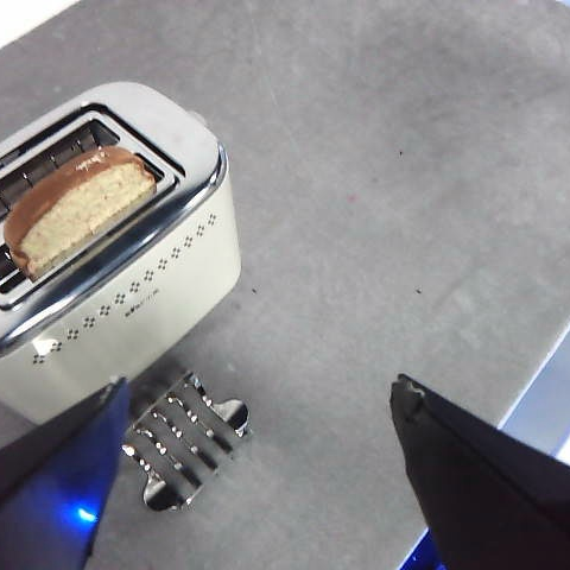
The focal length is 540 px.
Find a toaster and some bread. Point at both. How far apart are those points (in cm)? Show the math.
Toaster: pixel (44, 341), depth ~ 36.1 cm
Bread: pixel (102, 184), depth ~ 34.5 cm
Difference in the image plane ~ 11.1 cm
Depth difference = 36.1 - 34.5 = 1.6 cm
Total distance = sqrt(difference in the image plane**2 + depth difference**2) = sqrt(11.1**2 + 1.6**2) = 11.2 cm
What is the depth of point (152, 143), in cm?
41.8
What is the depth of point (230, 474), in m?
0.467
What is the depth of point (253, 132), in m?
0.669
